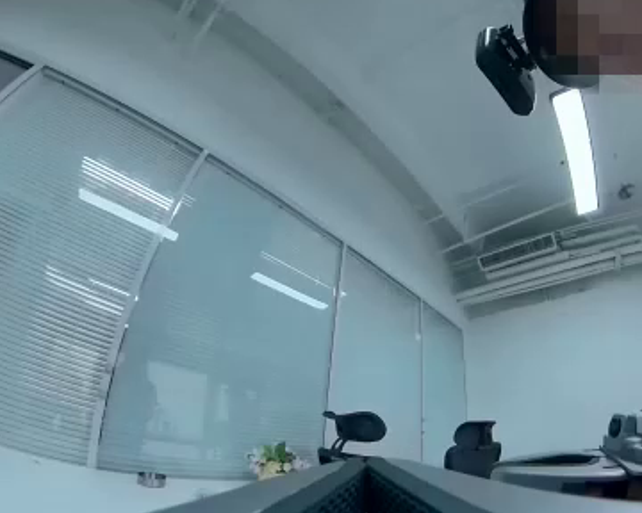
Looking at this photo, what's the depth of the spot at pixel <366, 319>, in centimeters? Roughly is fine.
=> around 188cm
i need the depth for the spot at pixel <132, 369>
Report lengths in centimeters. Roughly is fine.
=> around 88cm
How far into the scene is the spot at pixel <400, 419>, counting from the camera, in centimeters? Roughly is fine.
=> around 171cm
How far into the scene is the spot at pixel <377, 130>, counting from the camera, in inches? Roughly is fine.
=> around 92in
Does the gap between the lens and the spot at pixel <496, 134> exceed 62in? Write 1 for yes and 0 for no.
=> 1
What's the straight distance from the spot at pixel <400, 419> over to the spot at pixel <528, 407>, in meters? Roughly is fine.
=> around 1.76m
